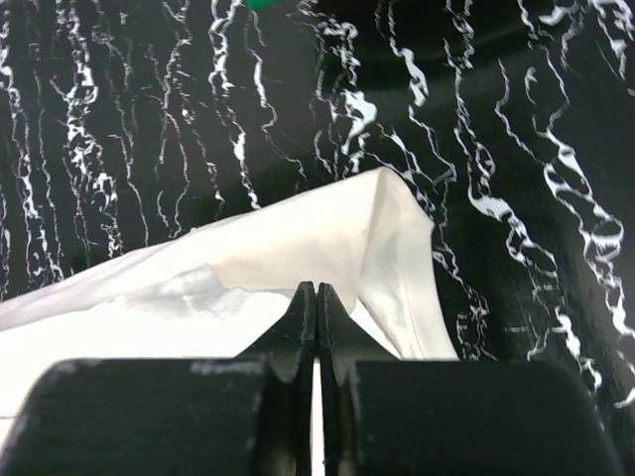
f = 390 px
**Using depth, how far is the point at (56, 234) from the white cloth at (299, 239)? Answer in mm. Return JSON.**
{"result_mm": 337}

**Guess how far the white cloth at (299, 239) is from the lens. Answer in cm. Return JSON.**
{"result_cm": 34.6}

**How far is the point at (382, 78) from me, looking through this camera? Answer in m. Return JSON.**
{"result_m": 0.339}

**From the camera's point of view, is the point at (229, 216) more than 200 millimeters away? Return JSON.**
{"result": true}

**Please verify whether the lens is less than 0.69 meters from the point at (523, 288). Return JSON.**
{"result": true}

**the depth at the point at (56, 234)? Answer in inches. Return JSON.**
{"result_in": 18.8}

